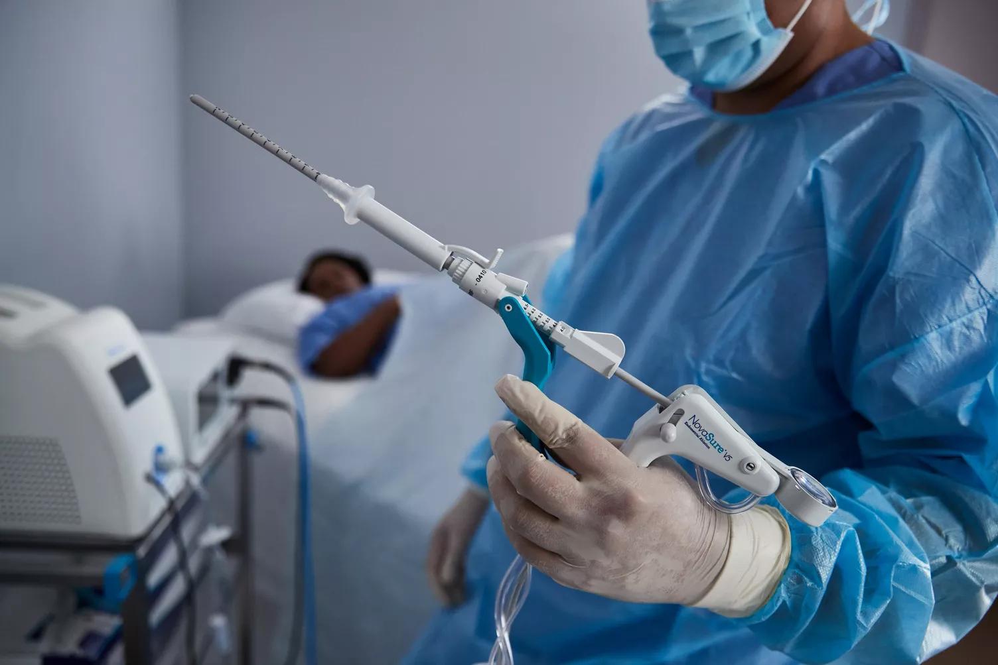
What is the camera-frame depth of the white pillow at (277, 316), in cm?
199.7
